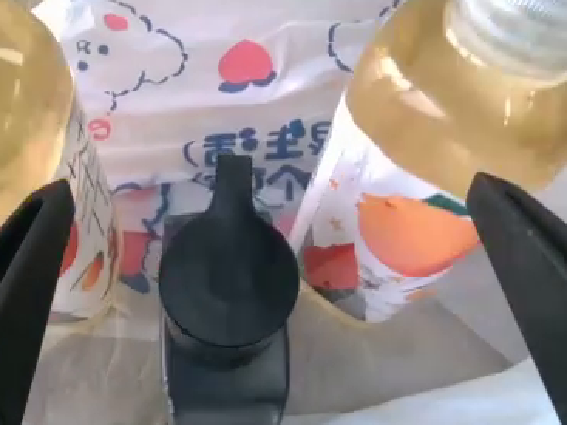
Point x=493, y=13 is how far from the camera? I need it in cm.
11.4
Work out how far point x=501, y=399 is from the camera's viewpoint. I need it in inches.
8.4
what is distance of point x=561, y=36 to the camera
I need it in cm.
11.1
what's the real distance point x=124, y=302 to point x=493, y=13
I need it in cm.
19.4
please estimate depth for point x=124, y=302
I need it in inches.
9.3
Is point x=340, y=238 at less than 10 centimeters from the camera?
No
